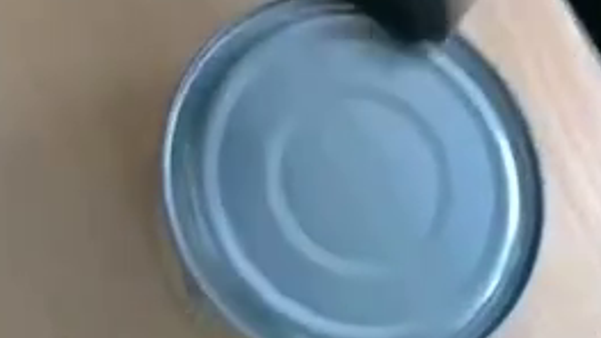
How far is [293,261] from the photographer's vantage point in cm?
12.3

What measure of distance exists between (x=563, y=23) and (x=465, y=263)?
128mm

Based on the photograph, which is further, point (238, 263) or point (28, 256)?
point (28, 256)

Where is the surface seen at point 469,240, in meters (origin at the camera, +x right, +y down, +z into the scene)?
(0.030, 0.013, 0.131)

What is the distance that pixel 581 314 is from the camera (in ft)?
0.67

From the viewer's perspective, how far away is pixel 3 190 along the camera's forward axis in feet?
0.55

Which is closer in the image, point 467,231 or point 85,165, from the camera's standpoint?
point 467,231

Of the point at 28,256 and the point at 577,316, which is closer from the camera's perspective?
the point at 28,256

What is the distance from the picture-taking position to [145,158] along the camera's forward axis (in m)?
0.18

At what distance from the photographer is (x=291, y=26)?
0.434 feet

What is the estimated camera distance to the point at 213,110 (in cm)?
12.6

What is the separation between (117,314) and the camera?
0.17 meters

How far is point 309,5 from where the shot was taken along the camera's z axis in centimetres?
13.3

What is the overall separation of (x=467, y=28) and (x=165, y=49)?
0.09m

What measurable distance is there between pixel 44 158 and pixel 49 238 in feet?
0.06

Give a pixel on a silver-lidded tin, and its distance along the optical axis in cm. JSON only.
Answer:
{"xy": [357, 213], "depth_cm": 12.8}

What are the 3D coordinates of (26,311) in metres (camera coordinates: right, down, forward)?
(-0.062, 0.032, 0.162)
